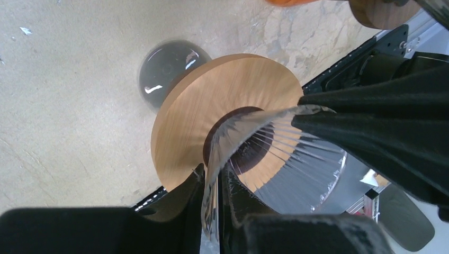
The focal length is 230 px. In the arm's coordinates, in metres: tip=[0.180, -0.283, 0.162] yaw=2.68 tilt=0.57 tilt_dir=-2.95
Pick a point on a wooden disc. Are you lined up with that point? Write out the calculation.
Wooden disc: at (242, 80)
Going straight down, the gripper lands at: (162, 94)
Error right in the image ≈ 0.022 m
Error up in the image ≈ 0.053 m
Image right, in the arm's axes = (cos(yaw), sin(yaw)) = (cos(2.68), sin(2.68)) = (-0.895, 0.445)
Image up, in the arm's axes = (-sin(yaw), cos(yaw)) = (-0.445, -0.895)
Move = error right · image right + error up · image up = 0.022 · (-0.895, 0.445) + 0.053 · (-0.445, -0.895) = (-0.043, -0.038) m
Goal = tip + move = (0.180, -0.283) + (-0.043, -0.038) = (0.137, -0.321) m
Distance to move = √((-0.043)² + (-0.038)²) = 0.057 m
Lined up (within 0.02 m)? 0.057 ≥ 0.02, so no
